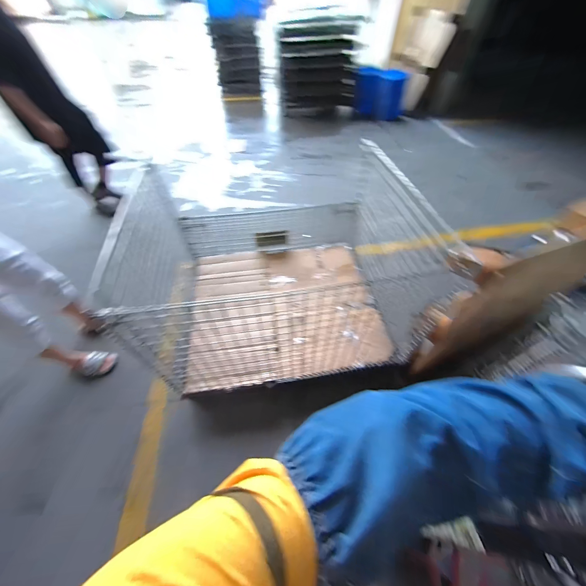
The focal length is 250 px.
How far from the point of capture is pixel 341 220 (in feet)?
6.02

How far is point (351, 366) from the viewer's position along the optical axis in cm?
133.1

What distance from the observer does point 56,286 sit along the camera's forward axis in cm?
131.1

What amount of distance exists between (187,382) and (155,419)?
1.046ft

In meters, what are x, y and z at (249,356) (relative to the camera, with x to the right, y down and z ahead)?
(-0.181, 0.260, 1.042)

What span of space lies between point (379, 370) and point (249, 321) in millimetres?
895

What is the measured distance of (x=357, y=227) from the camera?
181.6 centimetres

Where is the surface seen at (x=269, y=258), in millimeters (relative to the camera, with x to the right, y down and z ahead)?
(-179, -269, 1959)

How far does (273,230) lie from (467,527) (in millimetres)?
1753

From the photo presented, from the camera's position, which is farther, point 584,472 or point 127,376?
point 127,376

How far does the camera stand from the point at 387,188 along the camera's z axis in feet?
4.12

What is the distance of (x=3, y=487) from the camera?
4.707ft

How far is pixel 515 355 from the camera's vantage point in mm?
865

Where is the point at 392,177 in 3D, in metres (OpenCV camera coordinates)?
(0.463, -0.540, 1.180)

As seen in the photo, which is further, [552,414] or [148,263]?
[148,263]

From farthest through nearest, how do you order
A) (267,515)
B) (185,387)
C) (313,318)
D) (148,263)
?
(185,387)
(148,263)
(313,318)
(267,515)

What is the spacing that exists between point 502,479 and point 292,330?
74.2 cm

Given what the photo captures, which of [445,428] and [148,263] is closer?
[445,428]

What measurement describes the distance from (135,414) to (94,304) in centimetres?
91.9

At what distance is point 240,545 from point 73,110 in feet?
9.24

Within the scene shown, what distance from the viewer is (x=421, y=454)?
19.9 centimetres

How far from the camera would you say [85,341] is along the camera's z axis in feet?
5.23

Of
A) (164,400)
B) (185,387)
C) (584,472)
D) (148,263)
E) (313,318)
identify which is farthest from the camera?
(164,400)
